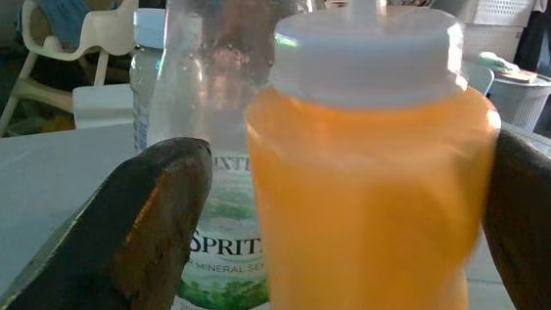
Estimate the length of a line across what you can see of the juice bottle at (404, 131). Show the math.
Real size ≈ 4.8 cm
Edge pixels: (248, 131), (496, 131)
Size in the image = 496 − 248 = 248 px
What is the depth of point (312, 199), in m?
0.068
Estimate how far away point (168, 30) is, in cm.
13.2
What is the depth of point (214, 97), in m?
0.127
